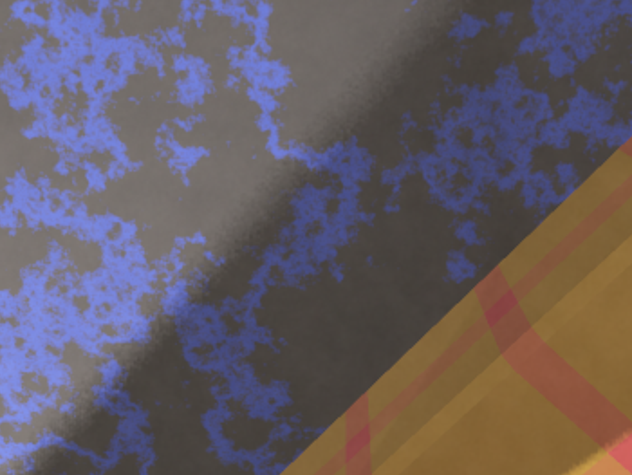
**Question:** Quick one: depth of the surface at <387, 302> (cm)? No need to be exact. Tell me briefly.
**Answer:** The surface at <387, 302> sits about 93 cm away.

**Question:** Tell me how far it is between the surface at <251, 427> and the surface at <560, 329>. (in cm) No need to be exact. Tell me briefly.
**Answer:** ~92 cm

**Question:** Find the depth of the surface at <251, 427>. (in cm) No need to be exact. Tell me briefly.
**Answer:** The surface at <251, 427> sits about 98 cm away.

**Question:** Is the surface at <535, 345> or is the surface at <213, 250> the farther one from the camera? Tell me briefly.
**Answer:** That's the surface at <213, 250>.

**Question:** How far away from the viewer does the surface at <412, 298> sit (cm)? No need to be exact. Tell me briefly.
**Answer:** 92 cm or so.

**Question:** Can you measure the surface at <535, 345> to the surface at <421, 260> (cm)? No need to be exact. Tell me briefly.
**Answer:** I get 81 cm.

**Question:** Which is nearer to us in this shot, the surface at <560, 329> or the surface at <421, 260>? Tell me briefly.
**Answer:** The surface at <560, 329> sits closer.

